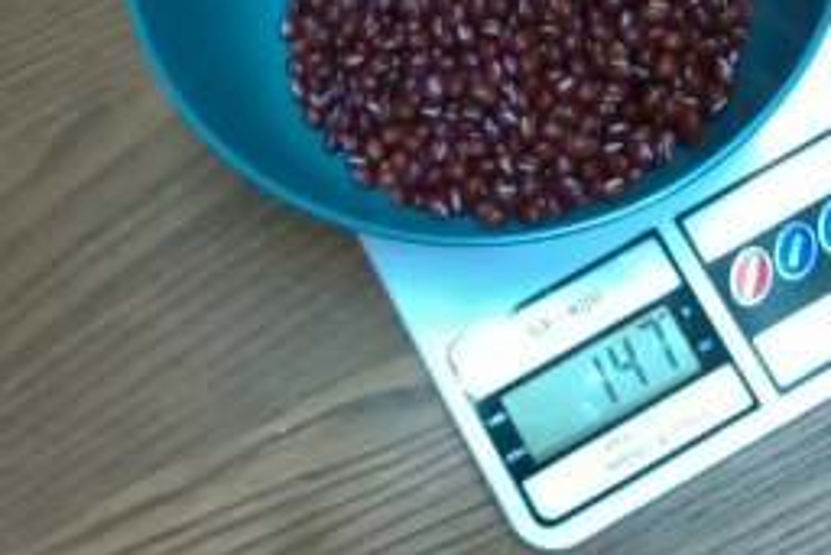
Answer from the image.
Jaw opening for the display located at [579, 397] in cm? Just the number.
2

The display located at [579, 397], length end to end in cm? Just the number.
5

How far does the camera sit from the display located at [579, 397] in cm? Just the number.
29

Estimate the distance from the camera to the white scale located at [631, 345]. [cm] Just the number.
29

